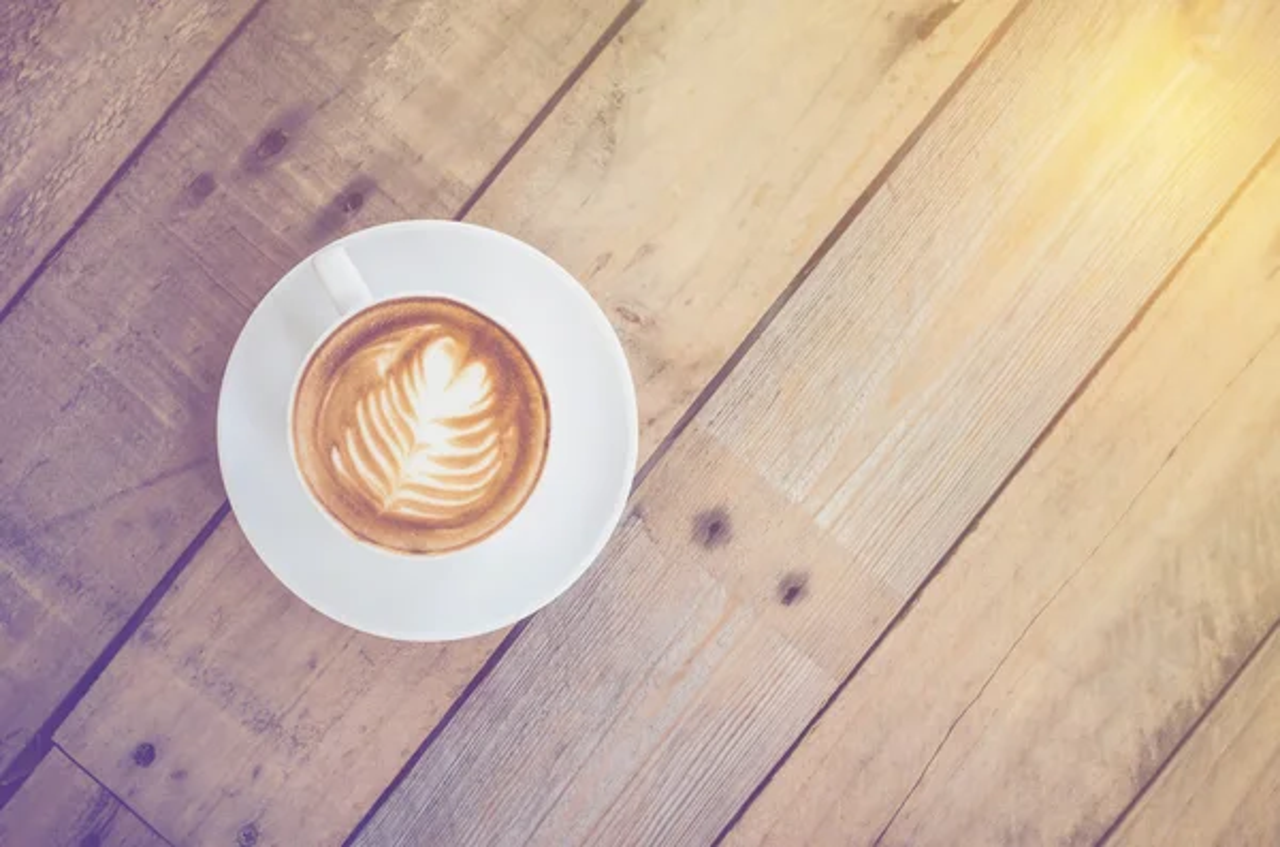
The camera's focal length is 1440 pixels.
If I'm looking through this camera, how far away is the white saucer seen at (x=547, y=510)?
I'd say 521 mm.
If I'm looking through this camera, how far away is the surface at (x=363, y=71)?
I'd say 539 mm.
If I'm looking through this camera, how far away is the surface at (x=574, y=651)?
I'd say 555 mm.
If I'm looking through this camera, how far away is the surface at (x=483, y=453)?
I'd say 493 mm.
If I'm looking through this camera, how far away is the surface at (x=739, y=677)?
I'd say 558 mm.
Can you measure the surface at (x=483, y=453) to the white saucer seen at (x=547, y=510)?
That's roughly 41 mm.
